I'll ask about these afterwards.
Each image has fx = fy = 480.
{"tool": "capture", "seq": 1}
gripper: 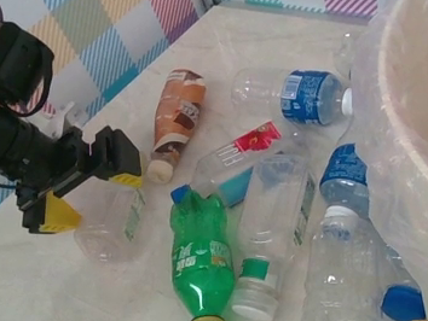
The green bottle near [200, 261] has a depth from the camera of 455 millimeters.
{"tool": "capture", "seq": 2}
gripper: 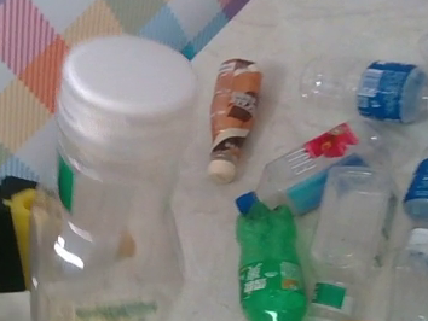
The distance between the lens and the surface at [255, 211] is 490 millimeters.
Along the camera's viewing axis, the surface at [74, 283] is 157 millimeters out.
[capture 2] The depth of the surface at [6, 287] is 231 millimeters.
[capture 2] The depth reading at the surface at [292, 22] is 740 millimeters.
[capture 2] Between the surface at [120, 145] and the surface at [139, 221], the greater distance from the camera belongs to the surface at [139, 221].
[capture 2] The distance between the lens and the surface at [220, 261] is 538 millimeters.
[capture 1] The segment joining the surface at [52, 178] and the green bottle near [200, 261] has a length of 169 millimeters.
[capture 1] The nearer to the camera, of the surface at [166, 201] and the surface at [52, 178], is the surface at [52, 178].
